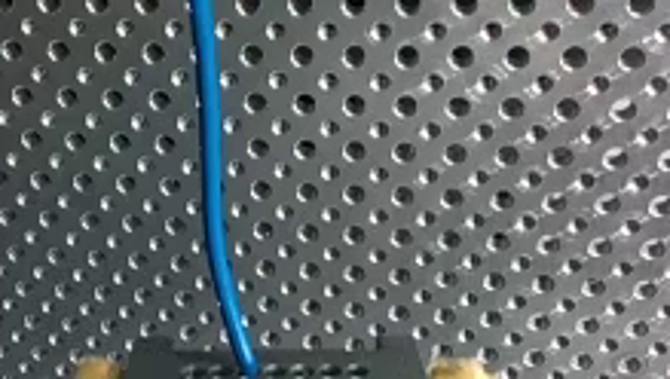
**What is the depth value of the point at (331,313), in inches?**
16.3

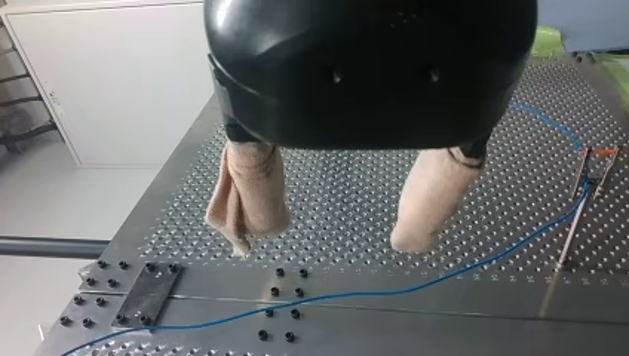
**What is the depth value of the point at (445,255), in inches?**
22.4

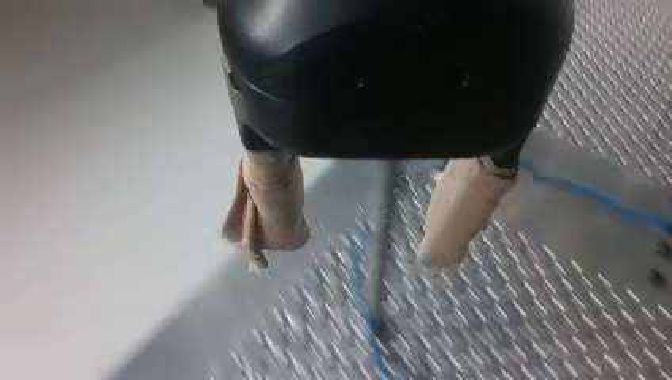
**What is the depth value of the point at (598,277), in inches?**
13.8

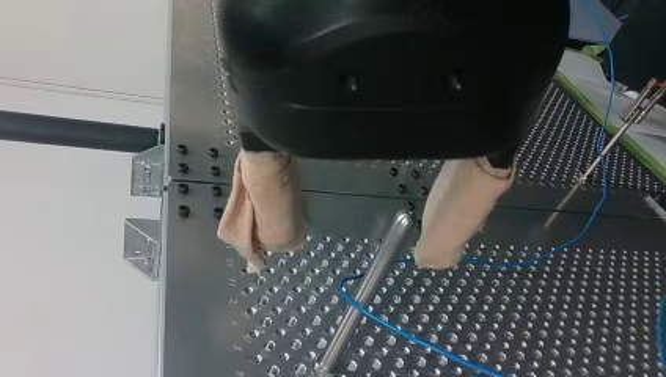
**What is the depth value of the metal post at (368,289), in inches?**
11.4

